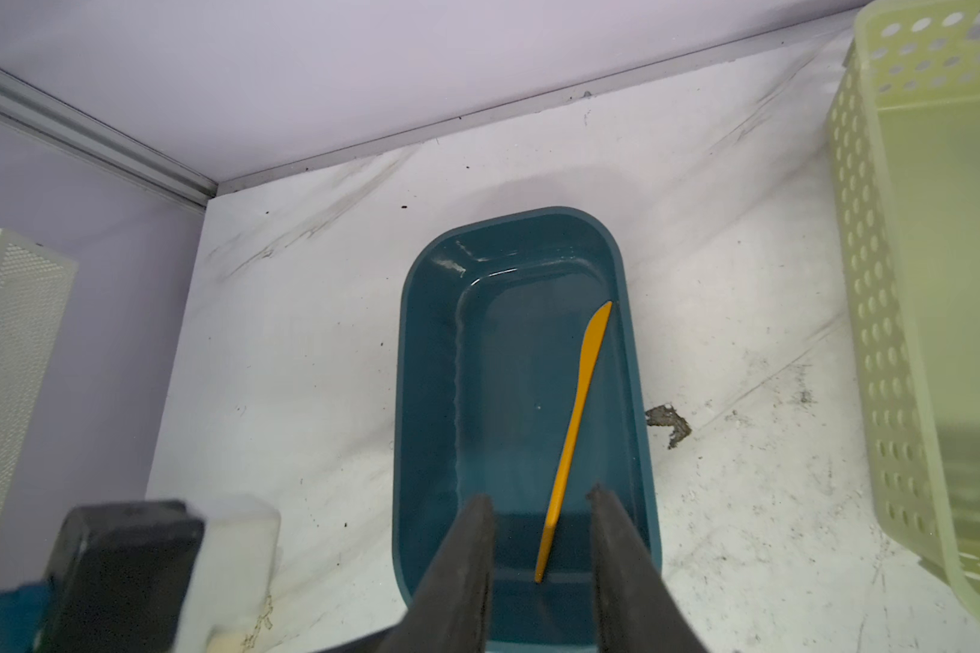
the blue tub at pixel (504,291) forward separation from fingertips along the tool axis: 24.4 cm
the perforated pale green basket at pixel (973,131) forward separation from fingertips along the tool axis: 22.0 cm
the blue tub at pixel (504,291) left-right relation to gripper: left
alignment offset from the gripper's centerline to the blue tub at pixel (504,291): 2.3 cm to the left, then 7.5 cm down
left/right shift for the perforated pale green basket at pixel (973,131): 29.7 cm to the right
